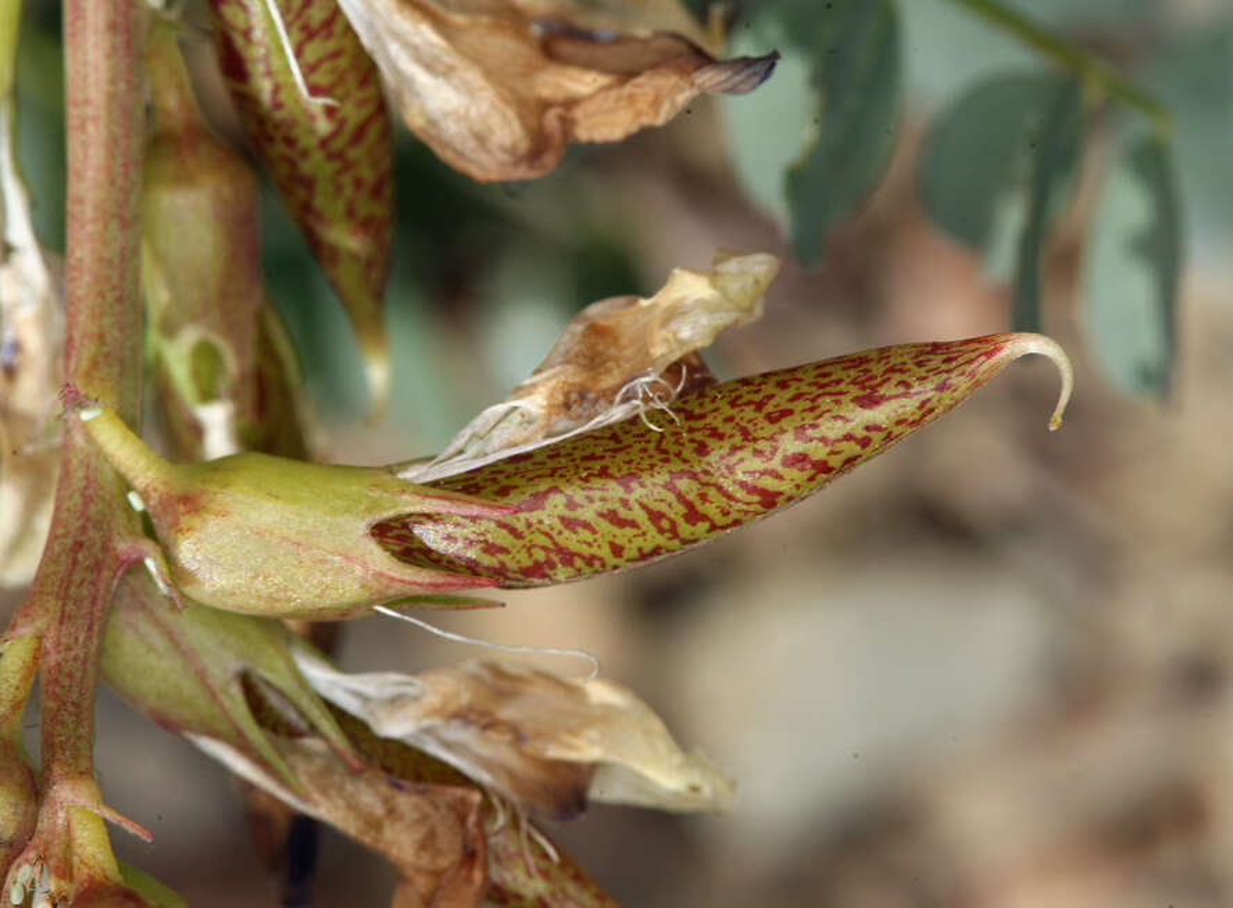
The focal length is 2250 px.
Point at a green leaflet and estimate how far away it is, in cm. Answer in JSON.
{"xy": [1135, 268], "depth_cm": 8.1}
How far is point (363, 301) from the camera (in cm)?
6.4
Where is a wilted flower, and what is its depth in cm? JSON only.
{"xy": [529, 733], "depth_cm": 5.8}
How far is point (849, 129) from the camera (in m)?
0.073
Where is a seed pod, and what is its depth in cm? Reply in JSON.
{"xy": [700, 463], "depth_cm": 5.1}
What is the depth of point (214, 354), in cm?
6.1
